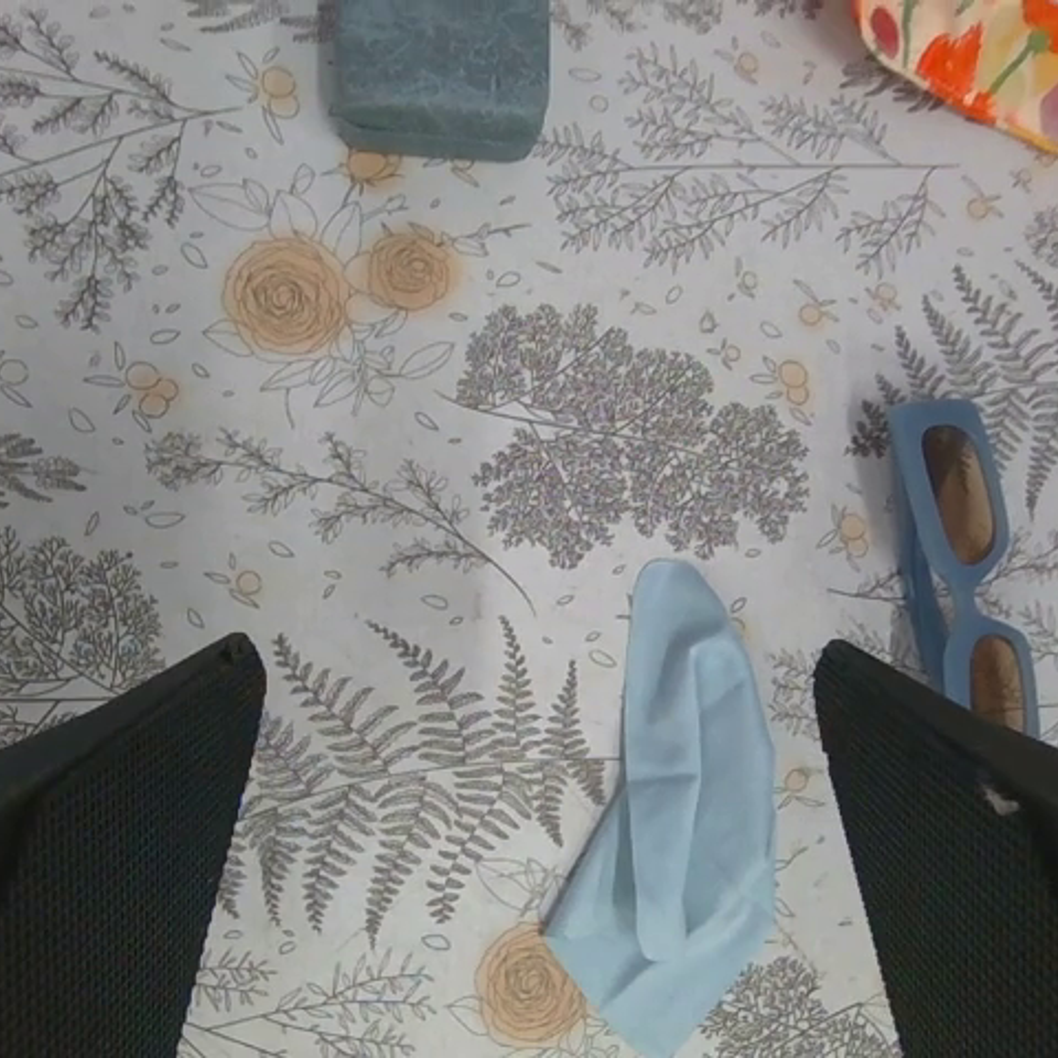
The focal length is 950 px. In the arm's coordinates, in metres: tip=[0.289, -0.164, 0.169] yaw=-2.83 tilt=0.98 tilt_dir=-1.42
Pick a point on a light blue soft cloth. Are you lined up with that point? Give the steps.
Light blue soft cloth: at (657, 931)
Where the gripper would land if lowered straight down: (425, 639)
Offset right in the picture: about 0.074 m
Offset up in the picture: about -0.093 m
Picture right, in the arm's axes = (cos(yaw), sin(yaw)) = (cos(-2.83), sin(-2.83)) = (-0.952, -0.307)
Picture up, in the arm's axes = (-sin(yaw), cos(yaw)) = (0.307, -0.952)
Move = offset right * picture right + offset up * picture up = 0.074 * (-0.952, -0.307) + (-0.093) * (0.307, -0.952) = (-0.099, 0.066) m
Goal = tip + move = (0.289, -0.164) + (-0.099, 0.066) = (0.190, -0.098) m
Distance to move = sqrt((-0.099)^2 + 0.066^2) = 0.119 m
Lined up (within 0.02 m)? 0.119 >= 0.02, so no
